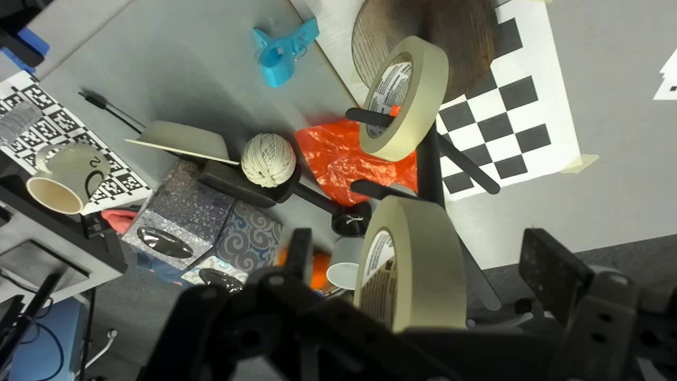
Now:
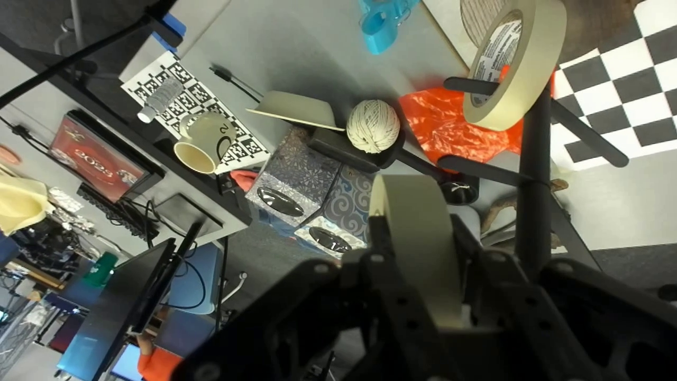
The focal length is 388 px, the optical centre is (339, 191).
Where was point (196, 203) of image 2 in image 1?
[53, 251]
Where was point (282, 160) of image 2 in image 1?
[168, 196]
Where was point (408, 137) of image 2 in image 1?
[304, 171]
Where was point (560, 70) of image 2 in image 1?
[438, 111]
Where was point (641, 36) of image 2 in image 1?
[496, 86]
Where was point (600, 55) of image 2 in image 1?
[466, 100]
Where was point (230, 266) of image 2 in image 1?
[96, 324]
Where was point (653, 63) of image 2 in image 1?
[506, 110]
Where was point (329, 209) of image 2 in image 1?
[222, 248]
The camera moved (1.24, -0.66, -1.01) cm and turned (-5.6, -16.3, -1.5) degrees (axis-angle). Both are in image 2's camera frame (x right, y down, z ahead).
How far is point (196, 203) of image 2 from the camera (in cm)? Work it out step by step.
Match in image 1: (53, 251)
Lens distortion: small
Corrected for the turn = (53, 251) rotated by (5.6, 16.3, 1.5) degrees = (198, 202)
Shift in x = 198 - 196 = 2 px, too small to triangulate
Depth by eye ≈ 116.8 cm
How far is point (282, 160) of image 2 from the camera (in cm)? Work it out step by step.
Match in image 1: (168, 196)
Lens distortion: small
Corrected for the turn = (168, 196) rotated by (5.6, 16.3, 1.5) degrees = (288, 156)
Shift in x = 288 - 282 = 6 px, too small to triangulate
Depth by eye ≈ 66.1 cm
